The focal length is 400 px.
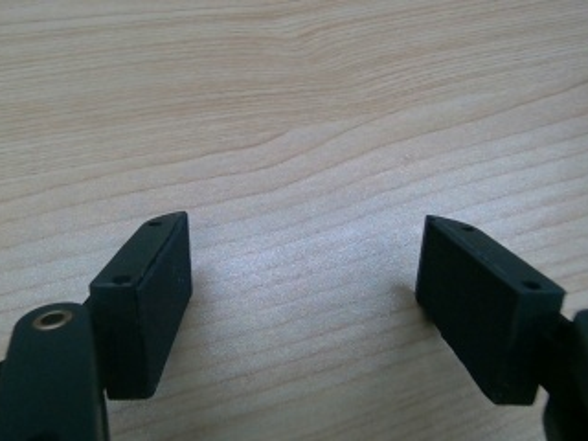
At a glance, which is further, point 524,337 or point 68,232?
point 68,232

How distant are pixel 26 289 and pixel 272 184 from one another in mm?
76

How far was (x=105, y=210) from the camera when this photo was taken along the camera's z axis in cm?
11.6

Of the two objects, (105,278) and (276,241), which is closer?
(105,278)

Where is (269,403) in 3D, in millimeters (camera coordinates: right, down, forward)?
(-6, 43, 94)

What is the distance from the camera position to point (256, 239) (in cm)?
11.5

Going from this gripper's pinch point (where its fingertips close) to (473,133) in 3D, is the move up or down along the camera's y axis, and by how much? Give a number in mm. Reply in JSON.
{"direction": "up", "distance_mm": 37}

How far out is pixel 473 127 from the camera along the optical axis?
143 mm

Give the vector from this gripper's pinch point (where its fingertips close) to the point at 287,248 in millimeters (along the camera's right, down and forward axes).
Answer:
(-4, 2, 1)

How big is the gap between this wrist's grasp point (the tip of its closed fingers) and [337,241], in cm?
1.1

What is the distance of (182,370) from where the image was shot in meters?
0.096

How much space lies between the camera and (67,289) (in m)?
0.103

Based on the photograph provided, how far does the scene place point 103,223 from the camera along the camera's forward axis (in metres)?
0.114

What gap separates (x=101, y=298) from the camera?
6.2 cm

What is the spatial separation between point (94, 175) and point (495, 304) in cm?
11.4

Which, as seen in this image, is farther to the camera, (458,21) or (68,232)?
(458,21)

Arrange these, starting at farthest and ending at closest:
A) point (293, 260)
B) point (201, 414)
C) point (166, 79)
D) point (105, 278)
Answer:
point (166, 79)
point (293, 260)
point (201, 414)
point (105, 278)

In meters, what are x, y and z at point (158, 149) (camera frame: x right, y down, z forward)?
(-0.045, -0.023, 0.128)

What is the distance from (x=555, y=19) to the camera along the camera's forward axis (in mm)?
178

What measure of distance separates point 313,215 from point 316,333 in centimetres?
3.5

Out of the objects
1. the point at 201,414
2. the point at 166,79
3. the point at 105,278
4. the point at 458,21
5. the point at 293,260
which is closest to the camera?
the point at 105,278

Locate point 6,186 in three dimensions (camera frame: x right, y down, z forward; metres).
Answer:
(-0.090, -0.011, 0.117)

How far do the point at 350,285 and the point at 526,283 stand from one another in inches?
1.94

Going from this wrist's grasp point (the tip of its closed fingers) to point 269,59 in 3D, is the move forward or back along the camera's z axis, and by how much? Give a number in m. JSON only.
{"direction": "forward", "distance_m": 0.041}

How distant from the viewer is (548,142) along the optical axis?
0.466 ft

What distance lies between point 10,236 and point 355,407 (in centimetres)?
10.6

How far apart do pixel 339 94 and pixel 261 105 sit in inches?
1.13
